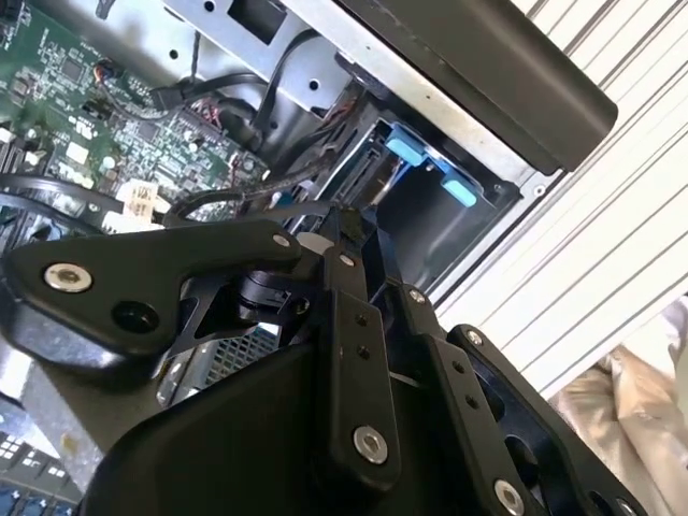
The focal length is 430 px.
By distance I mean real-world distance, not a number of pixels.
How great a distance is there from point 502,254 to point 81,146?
0.351m

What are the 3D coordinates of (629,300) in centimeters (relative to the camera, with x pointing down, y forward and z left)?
(4.2, 40.4, -27.5)

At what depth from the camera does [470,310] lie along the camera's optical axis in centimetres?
40.7

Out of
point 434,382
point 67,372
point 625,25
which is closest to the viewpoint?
point 67,372

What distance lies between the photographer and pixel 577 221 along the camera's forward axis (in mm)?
365

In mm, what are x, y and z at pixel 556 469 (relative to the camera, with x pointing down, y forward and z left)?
(43, 85, -43)

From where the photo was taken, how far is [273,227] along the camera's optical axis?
11.2 cm

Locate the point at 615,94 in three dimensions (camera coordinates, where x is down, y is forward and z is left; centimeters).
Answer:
(-12.3, 31.7, -20.5)

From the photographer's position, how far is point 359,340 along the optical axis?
0.278 ft

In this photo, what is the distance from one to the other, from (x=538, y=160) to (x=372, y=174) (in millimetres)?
68

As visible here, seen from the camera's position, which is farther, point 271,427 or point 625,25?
point 625,25

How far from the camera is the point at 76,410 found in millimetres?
60

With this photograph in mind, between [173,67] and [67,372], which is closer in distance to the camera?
[67,372]

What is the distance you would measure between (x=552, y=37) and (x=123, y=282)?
33.7 centimetres

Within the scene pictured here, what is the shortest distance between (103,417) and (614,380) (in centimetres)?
86.3

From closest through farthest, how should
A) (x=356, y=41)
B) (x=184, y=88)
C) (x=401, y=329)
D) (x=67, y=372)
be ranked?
1. (x=67, y=372)
2. (x=401, y=329)
3. (x=356, y=41)
4. (x=184, y=88)

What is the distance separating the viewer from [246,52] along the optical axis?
212 millimetres

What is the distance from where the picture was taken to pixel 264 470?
61 millimetres

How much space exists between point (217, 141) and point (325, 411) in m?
0.278

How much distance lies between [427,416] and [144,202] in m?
0.177

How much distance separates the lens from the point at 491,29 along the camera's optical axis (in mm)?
148

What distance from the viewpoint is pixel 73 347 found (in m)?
0.062
